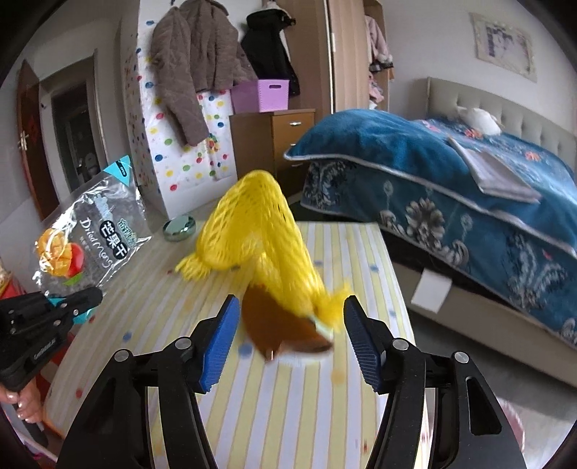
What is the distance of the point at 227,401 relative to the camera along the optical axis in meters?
0.161

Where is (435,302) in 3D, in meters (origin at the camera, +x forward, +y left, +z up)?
(0.459, -0.360, -0.145)

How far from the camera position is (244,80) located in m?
1.158

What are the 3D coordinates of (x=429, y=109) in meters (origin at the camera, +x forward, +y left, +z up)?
(1.561, -1.345, 1.319)

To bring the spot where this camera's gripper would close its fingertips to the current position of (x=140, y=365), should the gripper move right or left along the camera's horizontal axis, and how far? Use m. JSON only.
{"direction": "left", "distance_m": 0.058}

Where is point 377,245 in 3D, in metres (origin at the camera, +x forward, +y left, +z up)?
(0.363, -0.147, 0.000)

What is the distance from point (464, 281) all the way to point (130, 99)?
201.0 cm

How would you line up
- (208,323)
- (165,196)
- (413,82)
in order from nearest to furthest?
(208,323) < (165,196) < (413,82)

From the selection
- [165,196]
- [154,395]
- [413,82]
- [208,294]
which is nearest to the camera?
[154,395]

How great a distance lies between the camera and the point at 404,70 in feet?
5.114

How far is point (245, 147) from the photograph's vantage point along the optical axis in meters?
1.421

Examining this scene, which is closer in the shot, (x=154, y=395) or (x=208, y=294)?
(x=154, y=395)

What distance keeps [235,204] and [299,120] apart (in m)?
1.292

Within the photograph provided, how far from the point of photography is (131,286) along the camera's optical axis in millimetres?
283

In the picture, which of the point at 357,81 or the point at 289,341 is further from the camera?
the point at 357,81

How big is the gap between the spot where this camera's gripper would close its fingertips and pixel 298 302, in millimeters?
47

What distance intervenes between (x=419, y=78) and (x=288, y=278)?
2.555 m

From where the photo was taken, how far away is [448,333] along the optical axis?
58.4 centimetres

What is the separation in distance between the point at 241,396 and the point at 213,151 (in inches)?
60.85

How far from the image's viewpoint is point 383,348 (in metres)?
0.070

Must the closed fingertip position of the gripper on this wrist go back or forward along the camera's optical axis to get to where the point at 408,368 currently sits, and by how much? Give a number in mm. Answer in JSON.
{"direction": "back", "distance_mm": 72}

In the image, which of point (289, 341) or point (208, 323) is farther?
point (289, 341)

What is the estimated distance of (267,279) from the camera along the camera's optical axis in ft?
0.920

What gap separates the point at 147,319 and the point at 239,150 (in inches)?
57.87

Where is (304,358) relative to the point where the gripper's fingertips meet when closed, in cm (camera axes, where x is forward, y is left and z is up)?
(7.1, -1.2, -7.5)

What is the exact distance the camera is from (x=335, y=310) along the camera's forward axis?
0.169 m

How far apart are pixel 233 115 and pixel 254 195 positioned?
4.786ft
